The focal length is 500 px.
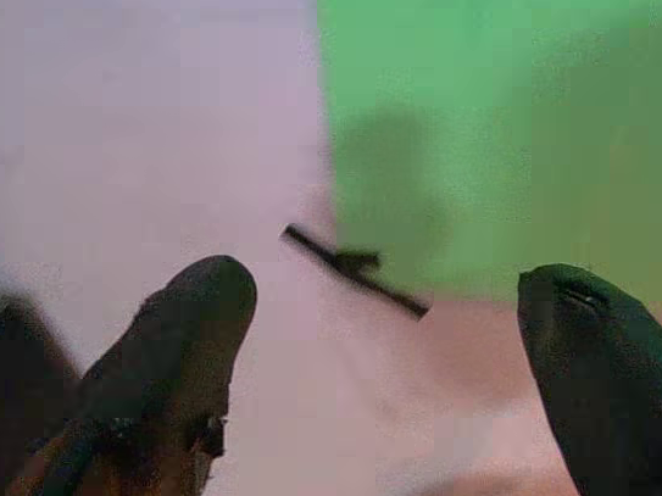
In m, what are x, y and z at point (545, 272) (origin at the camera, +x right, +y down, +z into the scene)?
(0.040, 0.005, 0.092)

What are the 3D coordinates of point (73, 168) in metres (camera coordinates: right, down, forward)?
(-0.182, -0.056, 0.354)

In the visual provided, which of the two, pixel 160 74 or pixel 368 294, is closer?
pixel 160 74

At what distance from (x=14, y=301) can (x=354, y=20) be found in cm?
38.1

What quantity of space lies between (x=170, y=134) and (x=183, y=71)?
4.6 cm

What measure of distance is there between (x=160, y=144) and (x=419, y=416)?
0.34 m

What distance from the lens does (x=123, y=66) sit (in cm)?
29.5

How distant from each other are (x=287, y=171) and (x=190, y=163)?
2.60 inches

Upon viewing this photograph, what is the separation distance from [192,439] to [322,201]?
0.890ft

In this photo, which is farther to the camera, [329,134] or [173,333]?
[329,134]

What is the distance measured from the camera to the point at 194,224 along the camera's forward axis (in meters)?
0.37

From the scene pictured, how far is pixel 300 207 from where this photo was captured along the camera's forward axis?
0.34m

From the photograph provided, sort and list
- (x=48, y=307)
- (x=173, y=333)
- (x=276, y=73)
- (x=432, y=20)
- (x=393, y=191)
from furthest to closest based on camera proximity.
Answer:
(x=48, y=307) → (x=393, y=191) → (x=276, y=73) → (x=432, y=20) → (x=173, y=333)

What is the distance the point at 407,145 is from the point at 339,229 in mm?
81

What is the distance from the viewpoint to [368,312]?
0.40 m

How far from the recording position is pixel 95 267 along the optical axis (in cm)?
41.8

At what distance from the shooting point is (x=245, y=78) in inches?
11.29

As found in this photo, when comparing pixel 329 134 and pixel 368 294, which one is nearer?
pixel 329 134

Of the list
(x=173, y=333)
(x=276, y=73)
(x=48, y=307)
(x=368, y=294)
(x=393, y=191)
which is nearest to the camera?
(x=173, y=333)

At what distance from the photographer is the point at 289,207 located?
0.34 meters

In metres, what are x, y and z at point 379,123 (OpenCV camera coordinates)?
(0.029, -0.073, 0.291)

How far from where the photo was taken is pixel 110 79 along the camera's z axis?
302mm

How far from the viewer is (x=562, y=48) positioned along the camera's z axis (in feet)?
0.81
